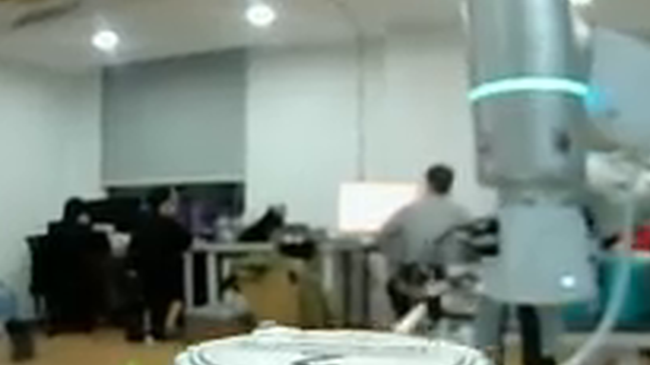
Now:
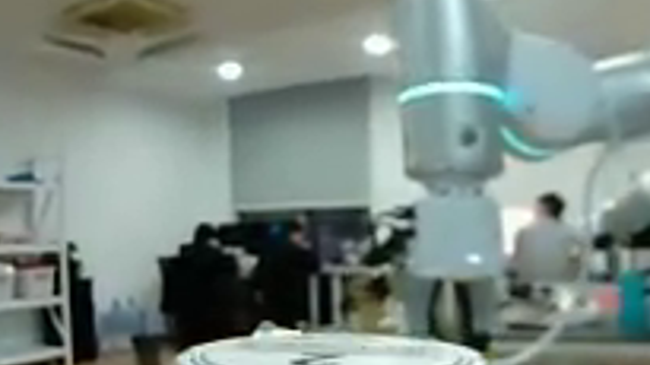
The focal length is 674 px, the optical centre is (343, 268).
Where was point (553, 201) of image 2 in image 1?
[440, 176]
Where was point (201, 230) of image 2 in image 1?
[70, 206]
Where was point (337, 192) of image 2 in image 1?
[210, 166]
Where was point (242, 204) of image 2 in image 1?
[112, 179]
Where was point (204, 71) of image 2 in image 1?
[80, 40]
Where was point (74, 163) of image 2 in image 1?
out of view
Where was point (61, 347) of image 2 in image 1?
out of view
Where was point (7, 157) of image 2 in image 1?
out of view
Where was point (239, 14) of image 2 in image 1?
out of view
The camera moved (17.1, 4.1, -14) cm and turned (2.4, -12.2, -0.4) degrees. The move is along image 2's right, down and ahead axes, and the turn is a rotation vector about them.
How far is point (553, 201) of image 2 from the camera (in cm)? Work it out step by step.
Match in image 1: (440, 176)
Lens distortion: too large to triangulate
Estimated depth: about 419.9 cm
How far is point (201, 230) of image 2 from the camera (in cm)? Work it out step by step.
Match in image 1: (70, 206)
Lens distortion: too large to triangulate
Estimated depth: about 600.5 cm
